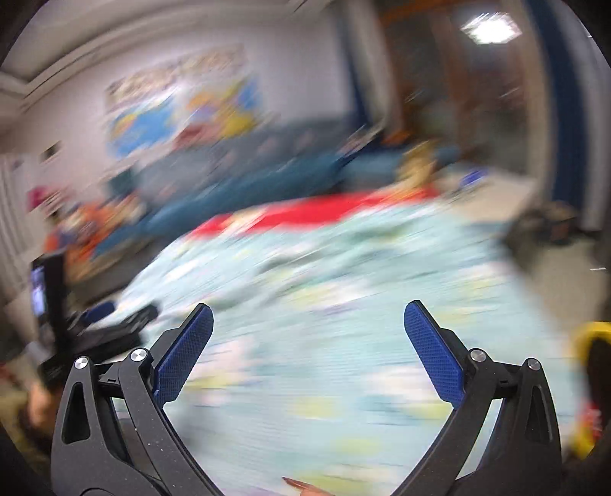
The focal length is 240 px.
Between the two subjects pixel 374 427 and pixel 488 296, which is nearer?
pixel 374 427

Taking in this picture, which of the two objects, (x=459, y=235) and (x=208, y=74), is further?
(x=208, y=74)

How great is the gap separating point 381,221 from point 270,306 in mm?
264

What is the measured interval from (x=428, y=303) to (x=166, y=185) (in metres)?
2.501

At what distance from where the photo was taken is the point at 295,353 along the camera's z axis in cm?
24.6

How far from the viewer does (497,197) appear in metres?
0.815

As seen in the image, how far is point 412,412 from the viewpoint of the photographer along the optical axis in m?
0.153

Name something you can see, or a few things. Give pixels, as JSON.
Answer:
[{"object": "yellow-rimmed container", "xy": [588, 342]}]

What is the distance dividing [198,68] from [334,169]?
213.1 cm

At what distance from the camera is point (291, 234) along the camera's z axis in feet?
1.610

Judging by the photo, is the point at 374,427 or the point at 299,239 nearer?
the point at 374,427

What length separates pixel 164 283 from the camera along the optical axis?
43.9cm

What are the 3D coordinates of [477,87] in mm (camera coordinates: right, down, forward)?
(1656, -1502, 1419)

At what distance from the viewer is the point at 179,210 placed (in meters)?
1.705

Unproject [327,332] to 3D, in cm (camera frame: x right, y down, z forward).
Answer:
(2.6, 10.7, 26.7)

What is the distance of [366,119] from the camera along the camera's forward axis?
2.350 metres

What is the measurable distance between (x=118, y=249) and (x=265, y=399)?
6.357 ft

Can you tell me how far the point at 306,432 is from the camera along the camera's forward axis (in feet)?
0.520
